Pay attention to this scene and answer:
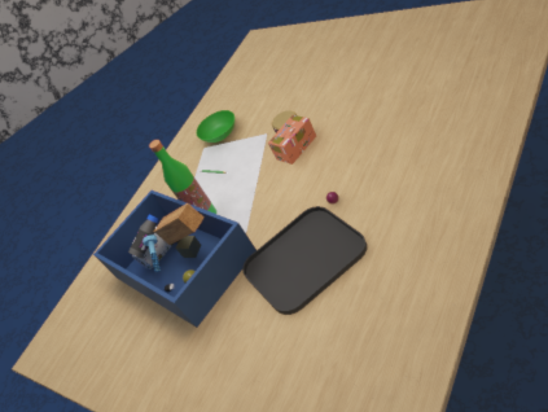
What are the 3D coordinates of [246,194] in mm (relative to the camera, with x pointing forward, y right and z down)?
(1596, -81, -32)

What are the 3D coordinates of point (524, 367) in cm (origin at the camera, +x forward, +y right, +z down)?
(168.3, 75.6, 49.1)

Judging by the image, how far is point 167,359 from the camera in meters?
1.30

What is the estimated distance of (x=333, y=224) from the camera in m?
1.39

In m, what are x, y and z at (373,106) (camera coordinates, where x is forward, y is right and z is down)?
(1.646, 0.296, -0.295)

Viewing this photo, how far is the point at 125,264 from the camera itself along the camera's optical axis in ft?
5.15

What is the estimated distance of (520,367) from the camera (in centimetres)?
168.7

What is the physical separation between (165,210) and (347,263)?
634 millimetres

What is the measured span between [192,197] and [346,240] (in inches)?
17.80

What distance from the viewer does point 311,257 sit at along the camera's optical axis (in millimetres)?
1345

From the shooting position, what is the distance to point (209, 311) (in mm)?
1350

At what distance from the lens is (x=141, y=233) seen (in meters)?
1.45

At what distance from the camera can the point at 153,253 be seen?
4.642 feet

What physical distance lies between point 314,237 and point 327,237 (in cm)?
3.5

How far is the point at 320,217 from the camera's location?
1.42m

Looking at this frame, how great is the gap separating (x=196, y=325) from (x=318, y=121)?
29.74 inches
